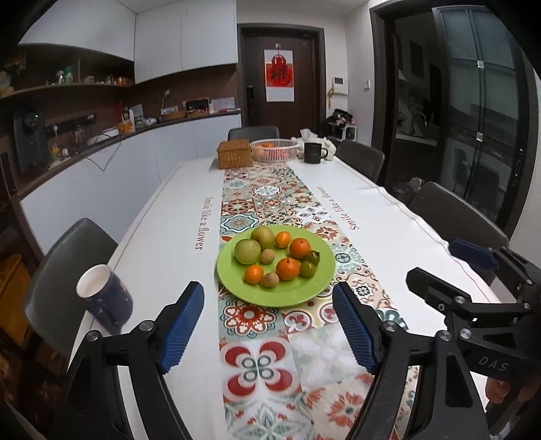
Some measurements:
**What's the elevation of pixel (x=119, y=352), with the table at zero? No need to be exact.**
21 cm.

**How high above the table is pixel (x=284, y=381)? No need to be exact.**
0 cm.

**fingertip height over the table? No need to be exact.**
18 cm.

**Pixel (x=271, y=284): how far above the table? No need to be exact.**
2 cm.

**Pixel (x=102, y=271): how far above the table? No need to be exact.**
8 cm.

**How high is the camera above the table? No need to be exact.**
28 cm.

